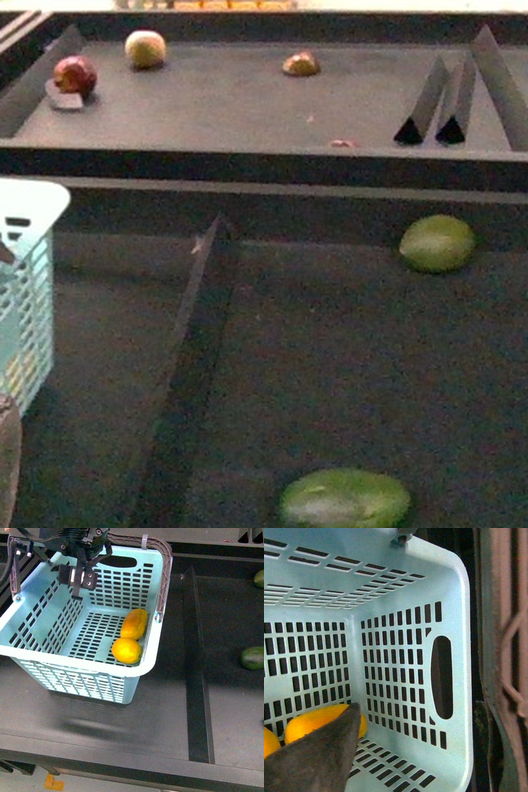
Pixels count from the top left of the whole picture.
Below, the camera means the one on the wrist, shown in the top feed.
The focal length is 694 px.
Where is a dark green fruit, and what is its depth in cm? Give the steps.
Location: (346, 507)
Edge pixels: (278, 510), (409, 510)
Apparent size = 409 - 278 = 131 px
Actual size: about 9.9 cm
Distance from the camera = focal length * actual size / apparent size = 694 * 9.9 / 131 = 52.4 cm
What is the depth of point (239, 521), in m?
0.550
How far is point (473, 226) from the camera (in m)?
0.852
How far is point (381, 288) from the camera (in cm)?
80.6
